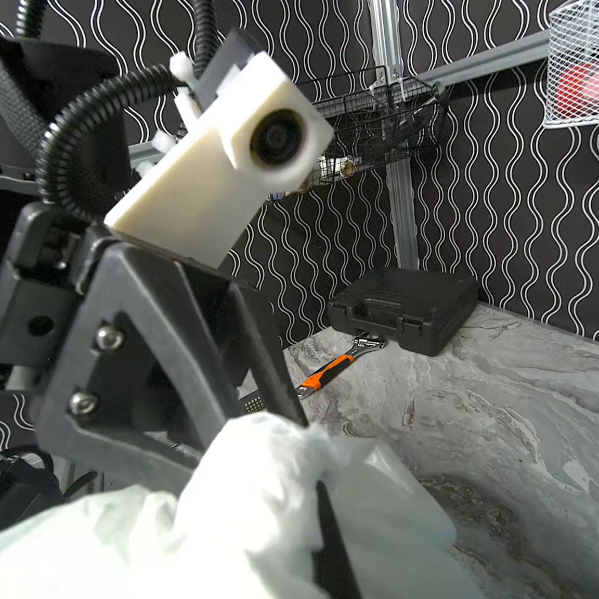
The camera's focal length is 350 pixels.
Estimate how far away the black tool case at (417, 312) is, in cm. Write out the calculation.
True size: about 26.5 cm
Endpoints: (328, 303), (467, 317)
Apparent size = sqrt((467 - 328)^2 + (317 - 303)^2) = 140 px
Distance from the camera = focal length * true size / apparent size = 350 * 26.5 / 140 = 66.2 cm
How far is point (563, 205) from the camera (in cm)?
54.1
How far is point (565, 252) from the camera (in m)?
0.56
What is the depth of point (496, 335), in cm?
60.2
